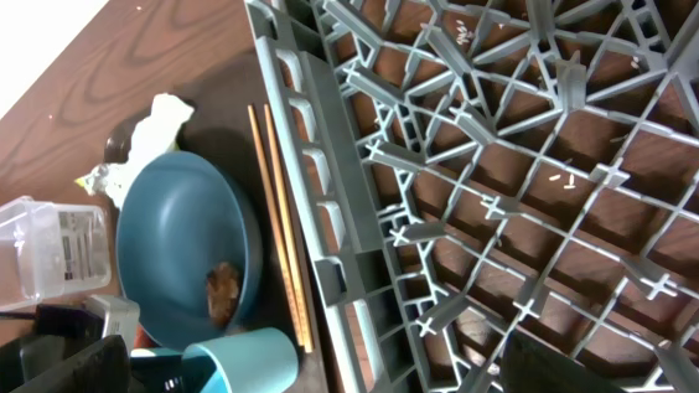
how far till the fingertips are even with the blue bowl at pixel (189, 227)
344 millimetres
right of the claw: the blue bowl? Yes or no?
no
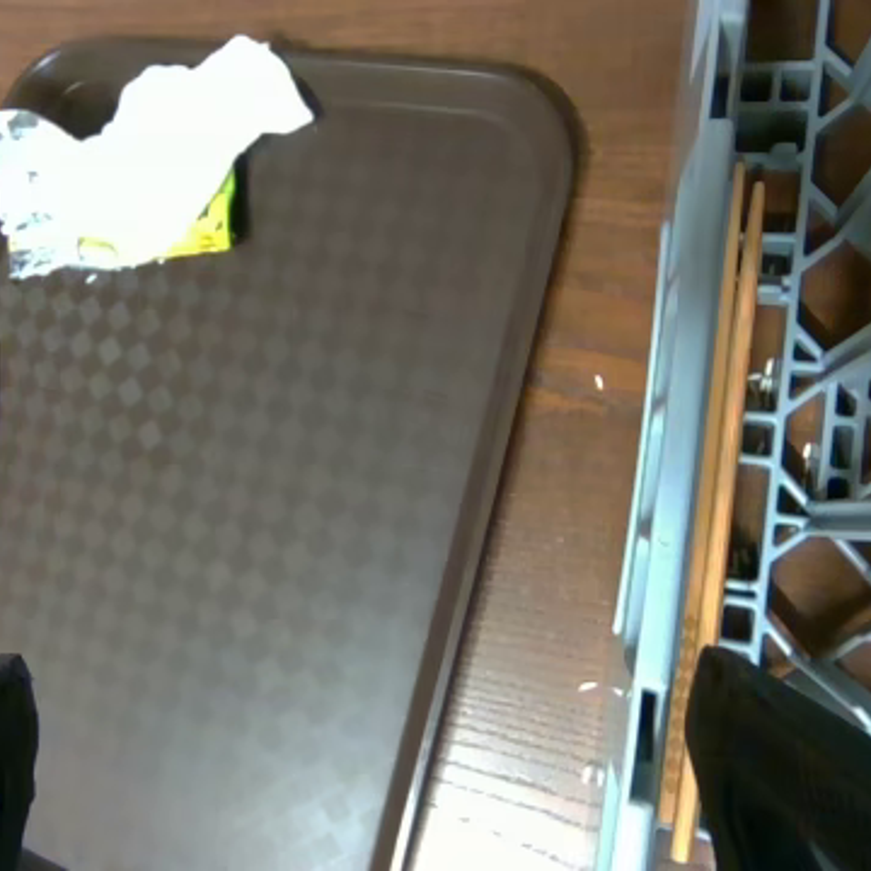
how far till the fingertips are even with the dark brown serving tray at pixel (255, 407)
263 millimetres
right of the claw: the thin wooden stick at pixel (753, 267)? Yes or no?
yes
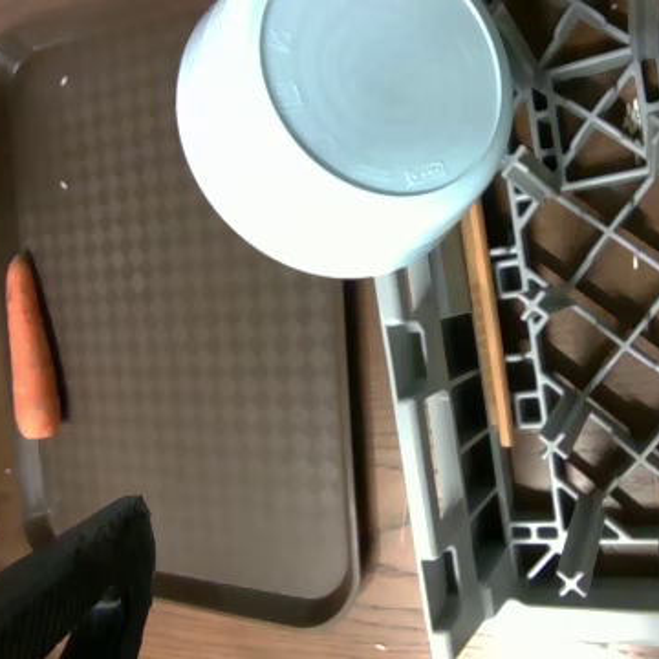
how far till the fingertips are even with the thin wooden stick
200 millimetres
right of the claw: the white bowl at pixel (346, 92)? Yes or no?
no
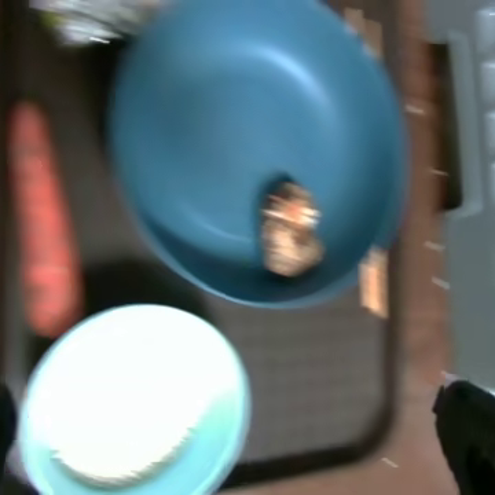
how far till the fingertips are even with the dark blue bowl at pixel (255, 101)
266 millimetres
right of the claw: the dark blue bowl? Yes or no?
yes
